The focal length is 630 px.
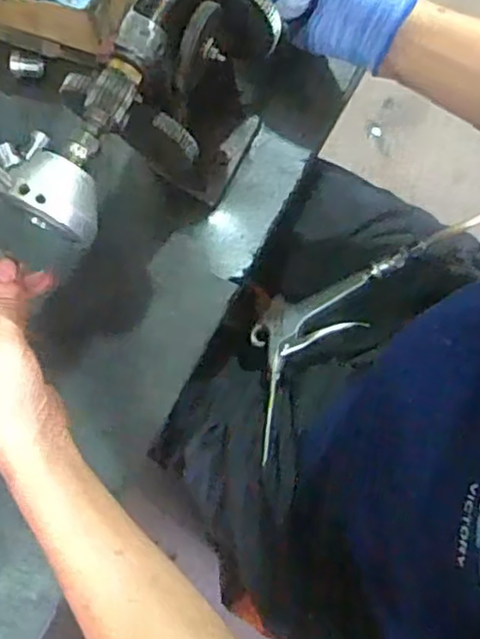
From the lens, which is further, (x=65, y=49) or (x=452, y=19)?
(x=65, y=49)

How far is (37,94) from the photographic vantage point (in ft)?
1.68

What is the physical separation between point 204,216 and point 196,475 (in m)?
0.23

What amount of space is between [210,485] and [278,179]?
0.27m

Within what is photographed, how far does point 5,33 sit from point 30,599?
1.476 feet

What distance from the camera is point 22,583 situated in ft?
1.42

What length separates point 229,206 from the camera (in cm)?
49.7

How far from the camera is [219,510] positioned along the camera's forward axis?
562 mm

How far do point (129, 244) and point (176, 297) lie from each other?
0.178 feet

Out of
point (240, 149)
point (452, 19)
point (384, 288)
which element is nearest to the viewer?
point (452, 19)

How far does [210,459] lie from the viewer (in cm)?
56.8

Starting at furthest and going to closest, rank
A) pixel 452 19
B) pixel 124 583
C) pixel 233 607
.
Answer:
1. pixel 233 607
2. pixel 452 19
3. pixel 124 583

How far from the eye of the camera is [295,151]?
510mm

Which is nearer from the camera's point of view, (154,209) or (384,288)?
(154,209)

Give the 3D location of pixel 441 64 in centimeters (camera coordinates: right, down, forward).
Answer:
(14.2, -17.9, 45.6)

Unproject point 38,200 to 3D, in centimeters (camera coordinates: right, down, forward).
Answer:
(-9.5, -5.6, 29.6)

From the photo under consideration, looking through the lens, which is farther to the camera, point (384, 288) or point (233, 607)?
point (233, 607)

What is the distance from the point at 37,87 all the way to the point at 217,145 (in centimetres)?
15.9

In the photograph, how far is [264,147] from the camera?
50.3 centimetres

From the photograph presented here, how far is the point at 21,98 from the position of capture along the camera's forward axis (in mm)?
511

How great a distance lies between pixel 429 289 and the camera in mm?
568

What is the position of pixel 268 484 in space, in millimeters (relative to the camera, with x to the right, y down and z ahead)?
(24, 143, 542)

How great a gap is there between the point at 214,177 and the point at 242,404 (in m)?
0.22
